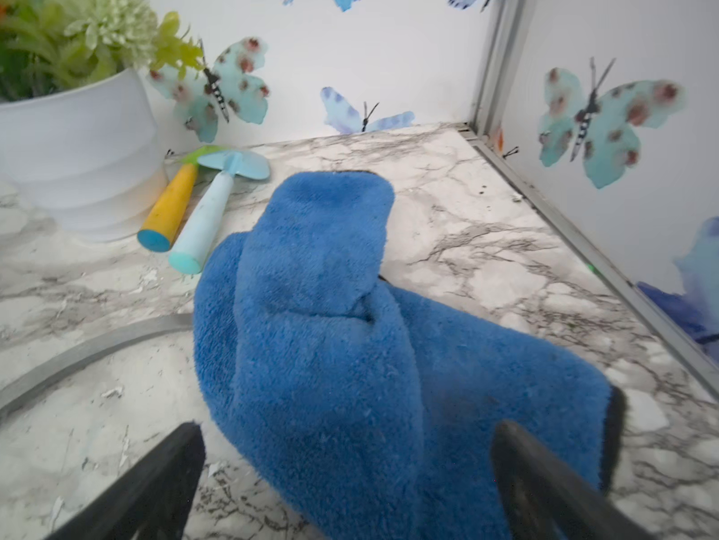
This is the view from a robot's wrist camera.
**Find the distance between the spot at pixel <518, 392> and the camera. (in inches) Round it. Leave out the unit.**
6

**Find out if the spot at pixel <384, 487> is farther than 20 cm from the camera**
Nope.

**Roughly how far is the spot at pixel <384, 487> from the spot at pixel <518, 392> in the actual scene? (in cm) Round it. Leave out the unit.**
7

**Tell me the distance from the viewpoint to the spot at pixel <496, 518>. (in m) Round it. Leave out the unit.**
0.12

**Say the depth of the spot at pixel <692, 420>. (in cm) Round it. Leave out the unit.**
17

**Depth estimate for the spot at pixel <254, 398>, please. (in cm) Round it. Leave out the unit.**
13

